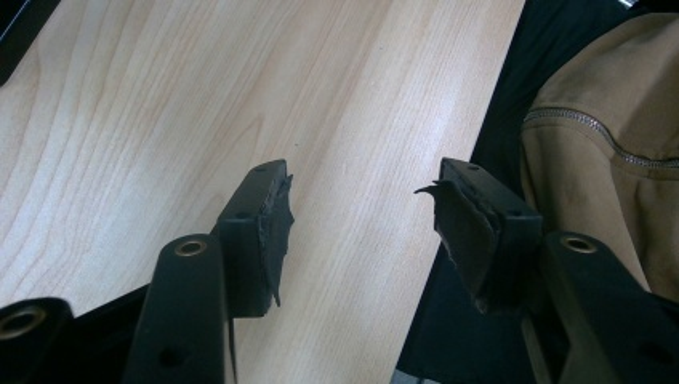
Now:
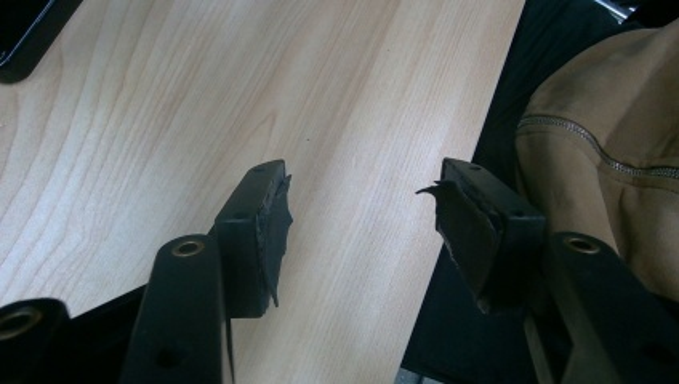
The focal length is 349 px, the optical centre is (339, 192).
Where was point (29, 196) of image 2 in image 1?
[9, 207]
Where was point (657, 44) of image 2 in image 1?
[673, 29]
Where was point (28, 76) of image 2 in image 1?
[4, 82]
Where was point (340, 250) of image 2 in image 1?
[330, 259]
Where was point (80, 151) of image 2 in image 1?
[60, 160]
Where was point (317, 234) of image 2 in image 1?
[306, 243]
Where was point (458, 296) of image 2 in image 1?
[458, 300]
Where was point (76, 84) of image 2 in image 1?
[54, 90]
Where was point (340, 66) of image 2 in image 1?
[330, 66]
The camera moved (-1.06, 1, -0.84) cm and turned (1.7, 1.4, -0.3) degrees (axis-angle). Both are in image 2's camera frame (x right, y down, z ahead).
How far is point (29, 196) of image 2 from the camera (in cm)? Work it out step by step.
Match in image 1: (9, 207)
Lens distortion: small
With the camera's turn undone = (9, 207) rotated by (-1.7, -1.4, 0.3) degrees = (-8, 216)
Parallax in x = -8 − 29 = -37 px
Pixels from centre = -8 − 339 = -347 px
Depth = (focal length × move right − pixels from centre × move ahead) ÷ parallax = (349 × (-1.06) − (-347) × (-0.84)) ÷ (-37) = (-369.94 − 291.48) ÷ (-37) = -661.42 ÷ (-37) = 17.9 cm
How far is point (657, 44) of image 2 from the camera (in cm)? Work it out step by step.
Match in image 1: (673, 29)
Lens distortion: small
With the camera's turn undone = (673, 29) rotated by (-1.7, -1.4, 0.3) degrees = (654, 47)
Parallax in x = 654 − 657 = -3 px, too small to triangulate
Estimated depth ≈ 28.2 cm
